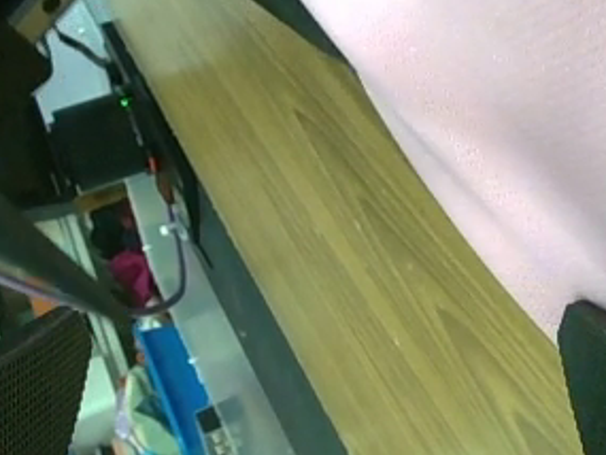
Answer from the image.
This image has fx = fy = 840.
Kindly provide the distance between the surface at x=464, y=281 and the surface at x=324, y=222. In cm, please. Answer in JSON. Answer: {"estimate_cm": 9.9}
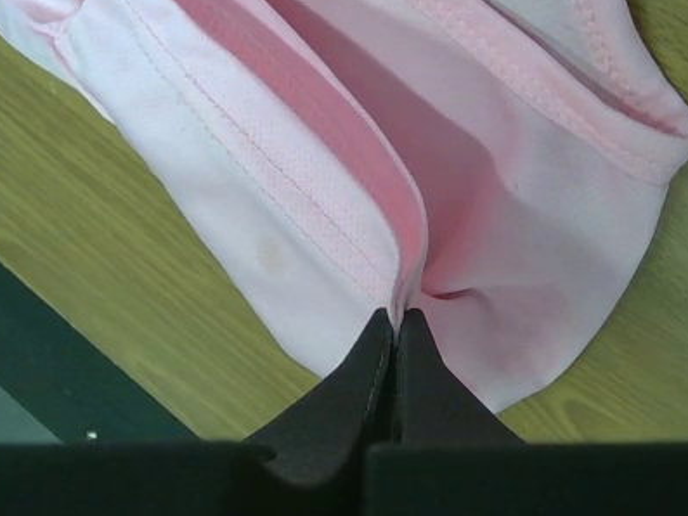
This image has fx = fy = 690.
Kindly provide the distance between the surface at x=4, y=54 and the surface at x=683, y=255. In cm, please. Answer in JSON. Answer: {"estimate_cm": 27.8}
